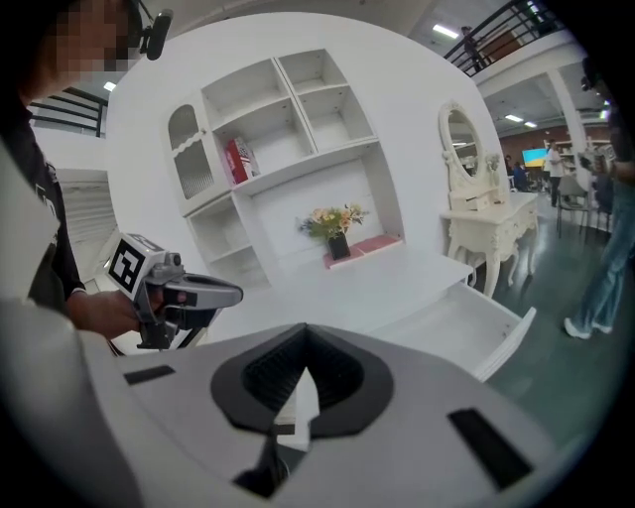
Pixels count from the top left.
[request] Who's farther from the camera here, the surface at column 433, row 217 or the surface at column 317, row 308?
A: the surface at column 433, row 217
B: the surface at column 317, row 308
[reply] A
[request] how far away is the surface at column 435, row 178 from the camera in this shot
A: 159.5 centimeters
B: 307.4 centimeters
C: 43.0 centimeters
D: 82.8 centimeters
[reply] D
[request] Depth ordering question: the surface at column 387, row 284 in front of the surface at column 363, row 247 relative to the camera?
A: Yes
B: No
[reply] A
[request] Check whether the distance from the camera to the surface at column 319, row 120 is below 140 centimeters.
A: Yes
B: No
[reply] A
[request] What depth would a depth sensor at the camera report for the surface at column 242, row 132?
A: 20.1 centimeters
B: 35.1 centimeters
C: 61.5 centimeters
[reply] C
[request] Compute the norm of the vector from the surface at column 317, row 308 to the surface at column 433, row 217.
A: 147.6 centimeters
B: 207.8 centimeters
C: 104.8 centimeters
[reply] C
